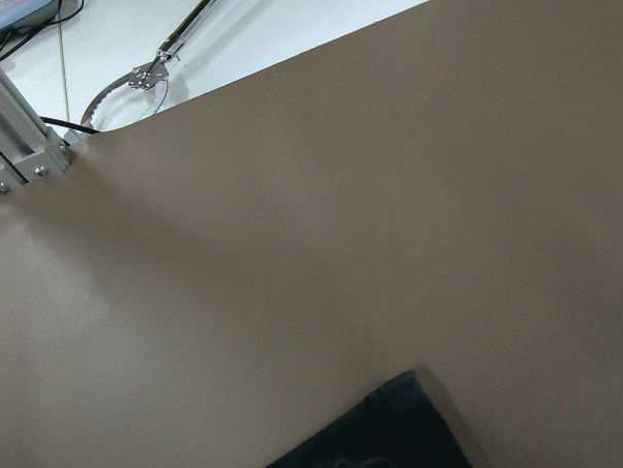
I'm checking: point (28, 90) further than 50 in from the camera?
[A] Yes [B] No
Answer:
[B] No
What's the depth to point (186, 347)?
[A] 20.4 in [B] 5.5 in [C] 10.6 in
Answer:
[C] 10.6 in
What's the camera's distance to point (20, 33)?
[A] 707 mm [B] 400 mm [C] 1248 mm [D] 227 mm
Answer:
[A] 707 mm
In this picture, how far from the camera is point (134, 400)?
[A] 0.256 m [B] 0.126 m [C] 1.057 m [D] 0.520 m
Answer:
[A] 0.256 m
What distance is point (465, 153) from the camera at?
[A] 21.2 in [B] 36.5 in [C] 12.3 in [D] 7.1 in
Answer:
[C] 12.3 in
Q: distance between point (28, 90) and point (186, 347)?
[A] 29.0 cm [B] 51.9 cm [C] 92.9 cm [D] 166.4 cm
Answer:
[B] 51.9 cm
